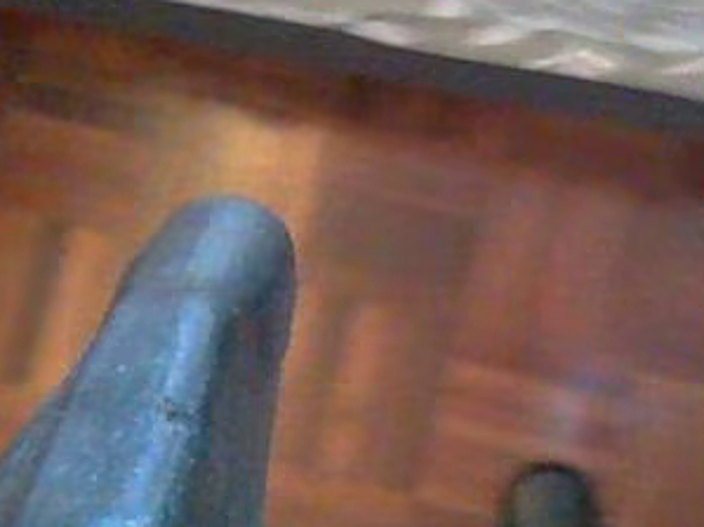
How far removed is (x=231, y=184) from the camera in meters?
0.775

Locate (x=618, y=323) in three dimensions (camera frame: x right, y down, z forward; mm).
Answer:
(199, 45, 690)

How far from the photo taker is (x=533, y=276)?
0.707 meters

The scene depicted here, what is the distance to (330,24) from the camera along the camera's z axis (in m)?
0.490

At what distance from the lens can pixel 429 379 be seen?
2.379 ft

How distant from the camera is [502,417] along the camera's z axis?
71.0cm

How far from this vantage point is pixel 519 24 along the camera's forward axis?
435 millimetres

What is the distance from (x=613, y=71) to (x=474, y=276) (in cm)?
29.0

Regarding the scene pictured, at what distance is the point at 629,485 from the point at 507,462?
0.299 ft

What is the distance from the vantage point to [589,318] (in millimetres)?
695

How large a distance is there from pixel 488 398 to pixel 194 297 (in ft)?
2.146

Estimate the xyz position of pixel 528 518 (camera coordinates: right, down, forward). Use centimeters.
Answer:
(12.8, 18.3, 67.8)

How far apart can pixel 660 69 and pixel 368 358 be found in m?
0.371

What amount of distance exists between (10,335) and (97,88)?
22.2cm

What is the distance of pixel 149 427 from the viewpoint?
0.212 ft

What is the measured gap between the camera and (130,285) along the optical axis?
82 millimetres

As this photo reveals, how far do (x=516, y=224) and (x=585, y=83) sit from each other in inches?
9.64

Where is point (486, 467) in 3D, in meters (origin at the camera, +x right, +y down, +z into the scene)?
(0.102, 0.153, 0.712)
